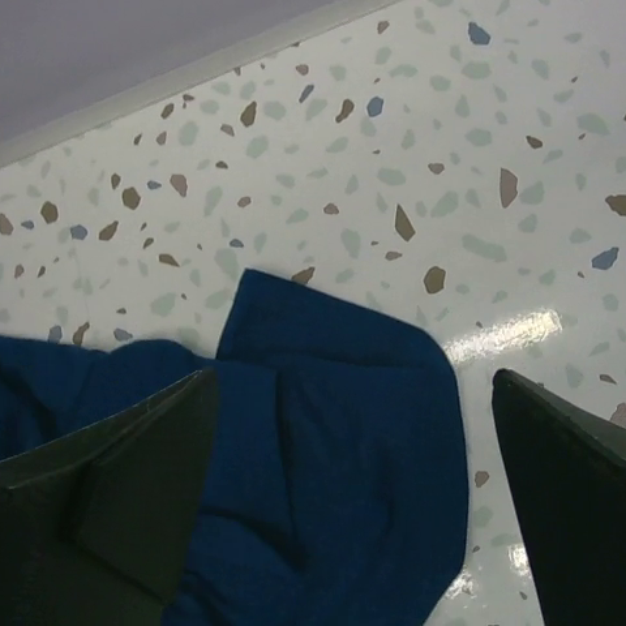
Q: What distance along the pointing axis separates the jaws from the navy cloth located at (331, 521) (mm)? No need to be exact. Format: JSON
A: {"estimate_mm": 31}
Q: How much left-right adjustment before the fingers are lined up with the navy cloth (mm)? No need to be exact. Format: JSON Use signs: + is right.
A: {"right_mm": -16}
